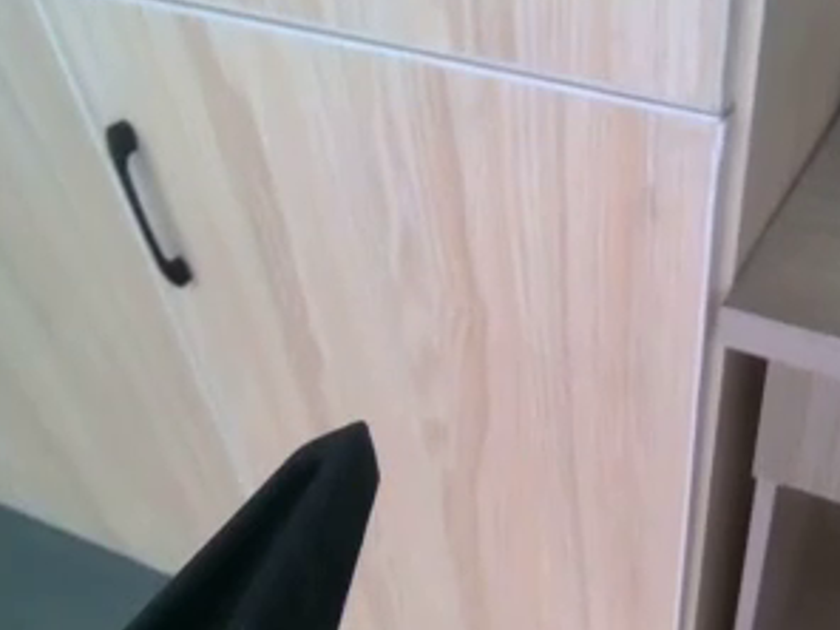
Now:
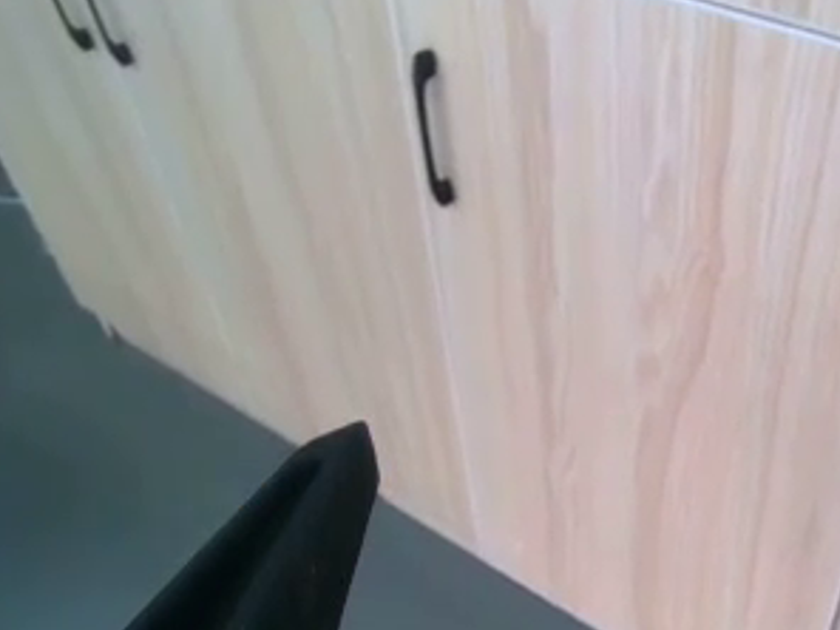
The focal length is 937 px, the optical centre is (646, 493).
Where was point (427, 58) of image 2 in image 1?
[122, 131]
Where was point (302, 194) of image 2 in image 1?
[27, 286]
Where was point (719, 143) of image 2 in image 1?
[454, 198]
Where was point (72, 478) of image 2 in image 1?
out of view
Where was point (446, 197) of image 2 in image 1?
[182, 276]
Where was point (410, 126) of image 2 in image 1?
[123, 205]
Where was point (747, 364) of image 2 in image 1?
[535, 420]
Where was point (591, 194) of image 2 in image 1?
[335, 261]
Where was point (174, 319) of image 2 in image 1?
out of view
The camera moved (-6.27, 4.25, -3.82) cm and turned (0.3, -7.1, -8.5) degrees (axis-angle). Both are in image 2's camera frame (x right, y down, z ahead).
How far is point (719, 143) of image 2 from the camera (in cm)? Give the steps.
Same point in image 1: (454, 198)
Lens distortion: small
Corrected for the turn = (454, 198) rotated by (-0.3, 7.1, 8.5) degrees = (617, 191)
Parallax in x = 617 - 719 = -102 px
Pixels from centre = 617 - 646 = -29 px
Depth = (focal length · move right - pixels from centre · move ahead) / parallax = (937 · (-6.27) - (-29) · (-3.82)) / (-102) = (-5874.99 - 110.78) / (-102) = -5985.77 / (-102) = 58.7 cm
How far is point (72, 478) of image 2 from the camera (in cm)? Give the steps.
Same point in image 1: out of view, so can't triangulate
Estimated depth ≈ 125.6 cm
